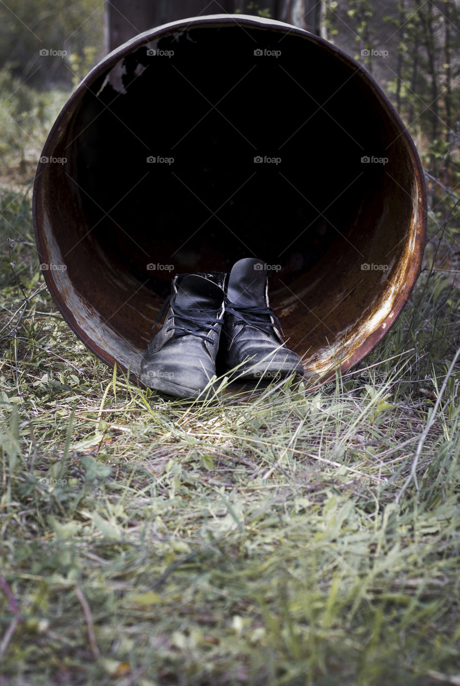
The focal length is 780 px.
> The shoe tongue @ 198,293: how wide?
a) 0.119 m b) 0.068 m c) 0.206 m d) 0.039 m
b
> The black leather shoe @ 186,336 less wide than 0.2 m?
a) Yes b) No
a
> The shoe tongue @ 198,293 from the black leather shoe @ 186,336, distance?
a) 0.091 m b) 0.043 m c) 0.063 m
a
